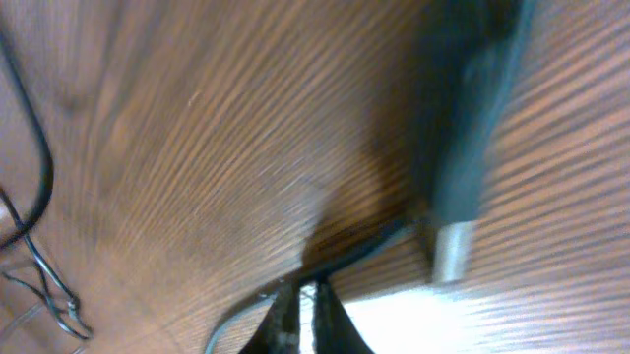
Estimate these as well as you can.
As seen in the photo, which lies farther from the camera: point x=320, y=167 or point x=93, y=202?

point x=93, y=202

As seen in the photo, which lies farther from the camera: point x=250, y=135 or point x=516, y=233?

point x=250, y=135

How far is point x=376, y=207 from me, looking through this camera (m)? No need to be exact. Number only.

0.07

I want to know how far point x=241, y=53 is from the camera. Report lengths in m. No need to be exact. Number only.

0.07

Along the viewing direction, how far away is point x=488, y=306 (m)? No need to be exact. Number only.

0.07

Distance, point x=488, y=306 to point x=320, y=167 (m)? No need to be exact. Number only.

0.05

